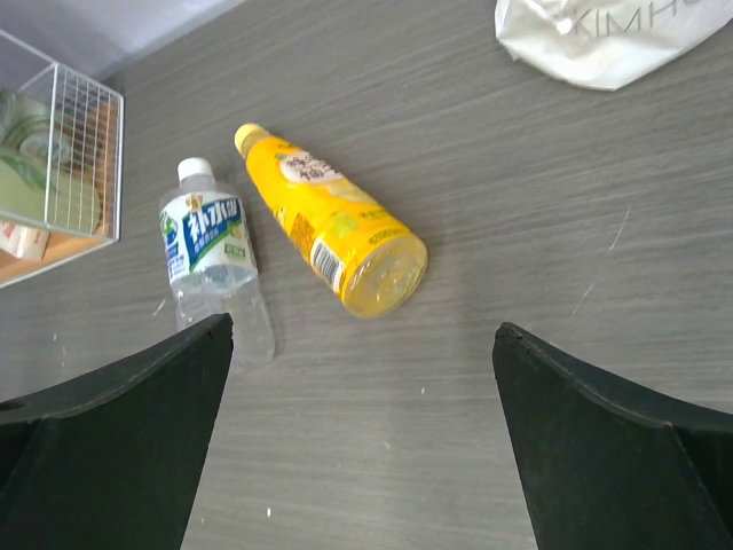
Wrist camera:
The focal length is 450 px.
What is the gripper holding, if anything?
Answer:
Nothing; its jaws are empty.
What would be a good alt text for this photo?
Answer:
Two drink bottles lie on a grey wood-grain surface in front of an open black gripper, with a wire basket and a white bag at the edges.
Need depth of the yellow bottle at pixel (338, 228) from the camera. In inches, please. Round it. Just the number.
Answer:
11
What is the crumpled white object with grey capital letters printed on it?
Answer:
It looks like a white bag.
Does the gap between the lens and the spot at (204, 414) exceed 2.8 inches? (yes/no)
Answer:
yes
